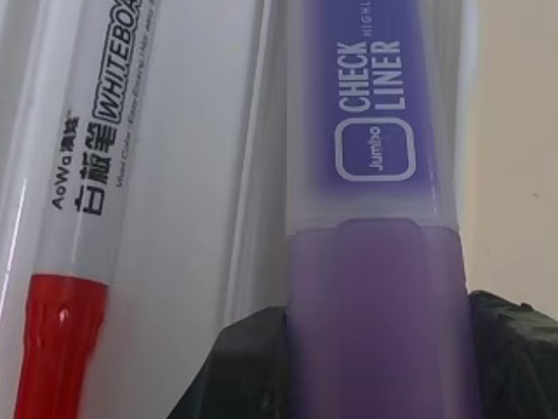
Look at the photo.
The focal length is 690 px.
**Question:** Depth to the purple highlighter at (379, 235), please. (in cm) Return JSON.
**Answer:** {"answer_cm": 9.3}

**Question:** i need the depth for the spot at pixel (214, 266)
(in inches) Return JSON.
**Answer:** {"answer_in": 5.2}

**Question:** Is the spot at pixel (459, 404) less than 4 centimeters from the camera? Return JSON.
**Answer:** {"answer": false}

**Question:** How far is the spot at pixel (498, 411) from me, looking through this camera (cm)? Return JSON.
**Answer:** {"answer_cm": 7.9}

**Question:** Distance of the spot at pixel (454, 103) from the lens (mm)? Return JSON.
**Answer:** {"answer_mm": 134}

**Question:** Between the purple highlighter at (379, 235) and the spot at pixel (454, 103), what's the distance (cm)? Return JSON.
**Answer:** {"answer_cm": 5.2}

